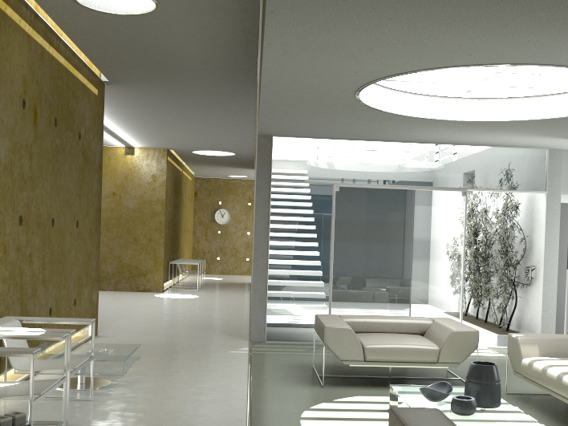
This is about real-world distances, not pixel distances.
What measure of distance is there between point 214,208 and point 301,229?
15.2m

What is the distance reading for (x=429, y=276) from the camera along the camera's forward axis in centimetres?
935

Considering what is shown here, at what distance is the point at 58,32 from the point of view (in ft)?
23.9

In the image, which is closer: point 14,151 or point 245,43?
point 14,151

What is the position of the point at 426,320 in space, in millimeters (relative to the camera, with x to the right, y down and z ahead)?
(1492, 1125, 7369)

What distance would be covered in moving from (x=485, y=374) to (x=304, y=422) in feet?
4.55

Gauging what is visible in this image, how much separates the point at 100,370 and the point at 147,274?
33.7 ft

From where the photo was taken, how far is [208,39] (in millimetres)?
7118

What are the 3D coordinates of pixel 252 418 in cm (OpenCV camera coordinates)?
(-24, 156, 535)

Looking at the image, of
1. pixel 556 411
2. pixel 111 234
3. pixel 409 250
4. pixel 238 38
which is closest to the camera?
pixel 556 411

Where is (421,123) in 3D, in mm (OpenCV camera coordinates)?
(1526, -994, 7910)

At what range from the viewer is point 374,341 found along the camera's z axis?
6.72 meters

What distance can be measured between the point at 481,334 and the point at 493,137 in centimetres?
305

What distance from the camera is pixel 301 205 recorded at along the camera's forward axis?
9.35 metres

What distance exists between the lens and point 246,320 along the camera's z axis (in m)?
11.5

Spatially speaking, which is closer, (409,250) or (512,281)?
(409,250)

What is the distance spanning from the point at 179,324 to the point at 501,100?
5815 mm

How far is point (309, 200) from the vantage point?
9.35 m

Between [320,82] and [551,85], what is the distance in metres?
2.53

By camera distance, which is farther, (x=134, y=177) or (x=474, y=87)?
(x=134, y=177)

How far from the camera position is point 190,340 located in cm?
918

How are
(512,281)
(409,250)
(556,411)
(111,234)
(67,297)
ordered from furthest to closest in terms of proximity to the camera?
(111,234)
(512,281)
(409,250)
(67,297)
(556,411)

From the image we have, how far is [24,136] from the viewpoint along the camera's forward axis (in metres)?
6.26
